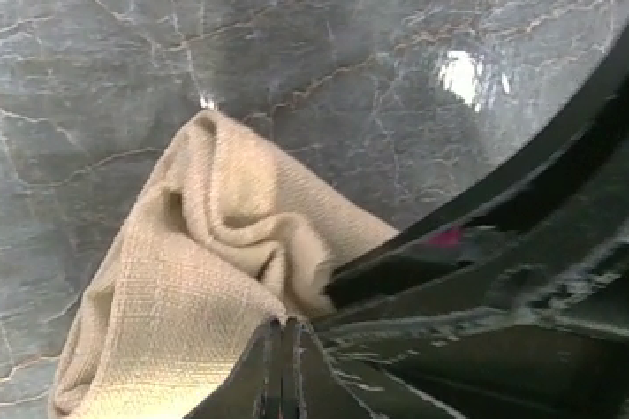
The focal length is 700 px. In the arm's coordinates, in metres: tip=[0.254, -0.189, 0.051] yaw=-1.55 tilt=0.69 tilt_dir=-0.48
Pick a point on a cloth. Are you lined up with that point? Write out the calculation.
Cloth: at (232, 241)
Spot straight below the gripper: (226, 281)
Gap right in the image ≈ -0.008 m
Gap up in the image ≈ 0.020 m
Image right, in the arm's axes = (cos(yaw), sin(yaw)) = (cos(-1.55), sin(-1.55)) = (0.021, -1.000)
Image up, in the arm's axes = (-sin(yaw), cos(yaw)) = (1.000, 0.021)
Move = gap right × image right + gap up × image up = -0.008 × (0.021, -1.000) + 0.020 × (1.000, 0.021) = (0.020, 0.008) m
Goal = tip + move = (0.254, -0.189) + (0.020, 0.008) = (0.274, -0.181) m
Length of the move = √(0.020² + 0.008²) = 0.022 m
Lined up (within 0.02 m)? 0.022 ≥ 0.02, so no
